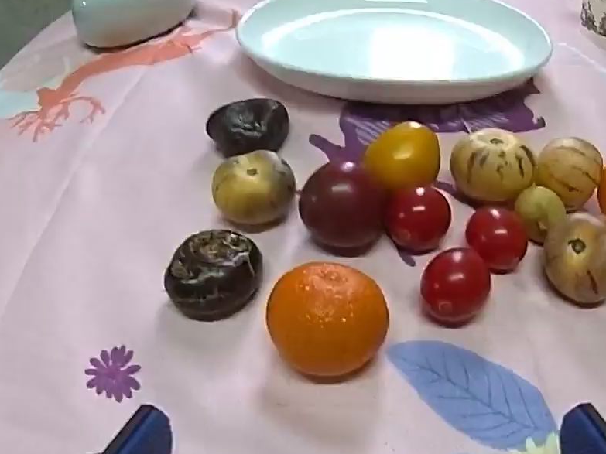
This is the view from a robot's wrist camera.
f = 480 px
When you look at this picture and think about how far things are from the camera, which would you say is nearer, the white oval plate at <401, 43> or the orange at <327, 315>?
the orange
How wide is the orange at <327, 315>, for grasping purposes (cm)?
4.4cm
